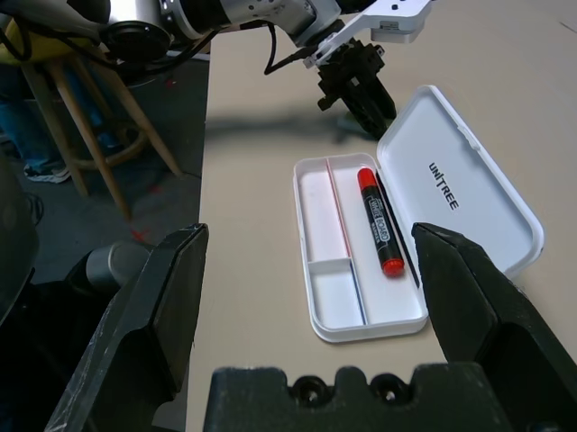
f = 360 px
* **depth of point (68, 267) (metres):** 1.297
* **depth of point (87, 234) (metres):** 1.400
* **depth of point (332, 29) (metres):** 0.345
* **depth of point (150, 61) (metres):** 0.366
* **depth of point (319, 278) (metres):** 0.287
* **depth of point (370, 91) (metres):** 0.379
